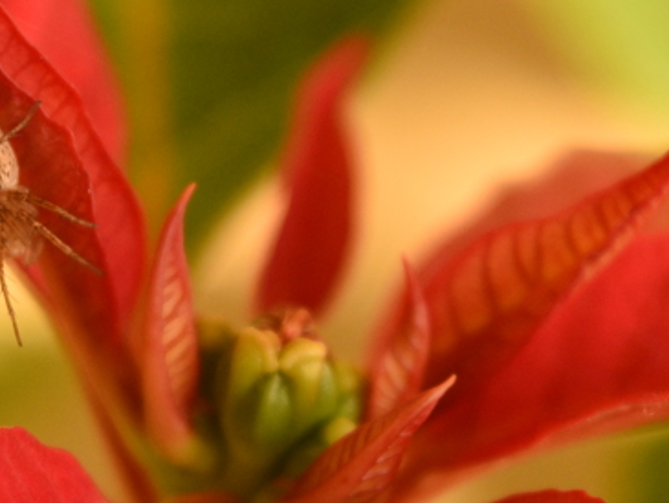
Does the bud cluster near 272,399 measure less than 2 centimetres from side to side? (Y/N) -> Y
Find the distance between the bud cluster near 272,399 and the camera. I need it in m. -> Depth: 0.109 metres.
